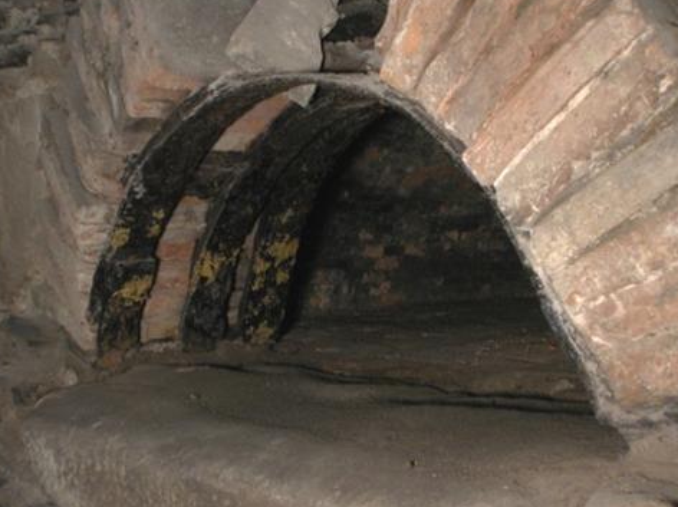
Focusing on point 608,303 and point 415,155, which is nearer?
point 608,303

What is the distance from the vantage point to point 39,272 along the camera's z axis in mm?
2593

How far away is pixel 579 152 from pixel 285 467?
2.55ft

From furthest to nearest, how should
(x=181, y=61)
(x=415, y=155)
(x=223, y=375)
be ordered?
1. (x=415, y=155)
2. (x=223, y=375)
3. (x=181, y=61)

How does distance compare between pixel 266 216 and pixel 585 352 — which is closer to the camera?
pixel 585 352

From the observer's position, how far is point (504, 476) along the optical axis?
56.6 inches

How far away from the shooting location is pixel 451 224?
384 cm

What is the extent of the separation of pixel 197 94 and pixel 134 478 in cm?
88

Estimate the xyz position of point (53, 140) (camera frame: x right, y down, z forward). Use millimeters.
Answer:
(-791, -315, 2395)

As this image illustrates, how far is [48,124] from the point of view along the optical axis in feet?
7.92

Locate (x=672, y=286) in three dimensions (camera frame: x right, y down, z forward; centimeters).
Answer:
(45, 4, 120)

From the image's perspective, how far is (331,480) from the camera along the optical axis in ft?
4.98

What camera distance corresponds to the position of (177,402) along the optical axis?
2.14 m

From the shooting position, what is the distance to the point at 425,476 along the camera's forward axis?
1.46m

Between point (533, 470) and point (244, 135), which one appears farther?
point (244, 135)

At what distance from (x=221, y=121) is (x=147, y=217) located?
39cm

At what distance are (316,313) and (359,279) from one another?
12.8 inches

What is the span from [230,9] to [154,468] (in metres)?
1.01

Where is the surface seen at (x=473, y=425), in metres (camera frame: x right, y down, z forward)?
(0.27, 0.34, 1.75)

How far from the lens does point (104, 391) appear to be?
7.65 ft

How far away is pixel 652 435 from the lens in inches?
52.9

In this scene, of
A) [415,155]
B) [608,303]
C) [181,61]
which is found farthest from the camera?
[415,155]

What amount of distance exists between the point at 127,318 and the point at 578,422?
1.32 metres
